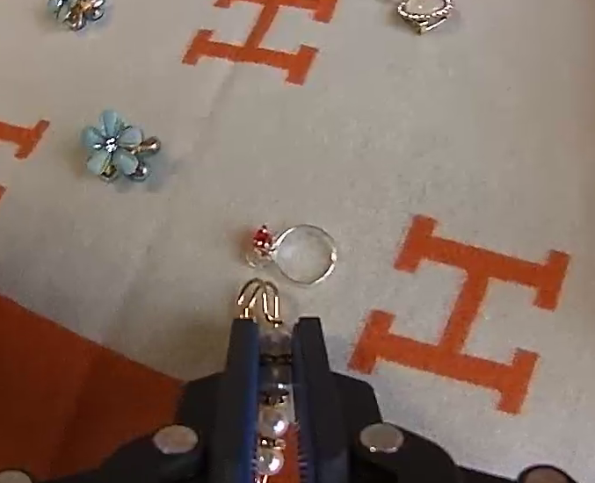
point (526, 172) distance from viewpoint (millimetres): 145
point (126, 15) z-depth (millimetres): 191
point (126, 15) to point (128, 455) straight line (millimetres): 172
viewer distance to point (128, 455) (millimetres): 77
